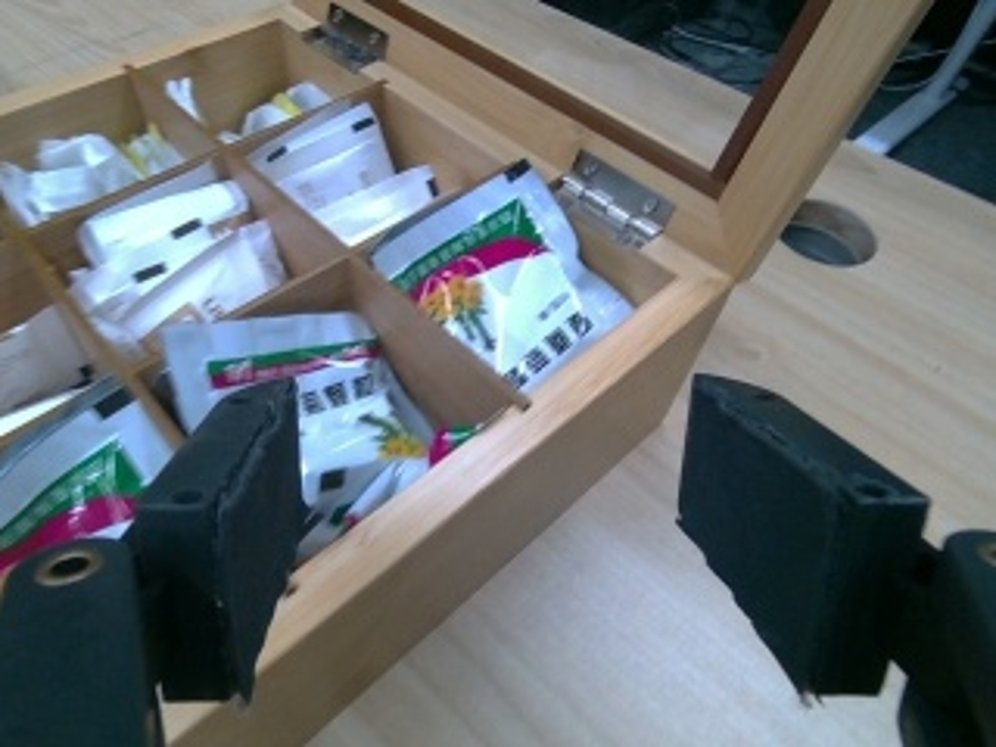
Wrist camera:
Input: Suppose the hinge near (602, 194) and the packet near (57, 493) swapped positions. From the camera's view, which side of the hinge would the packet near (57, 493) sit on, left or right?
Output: right
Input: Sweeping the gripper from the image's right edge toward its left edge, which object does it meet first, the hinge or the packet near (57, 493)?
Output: the hinge
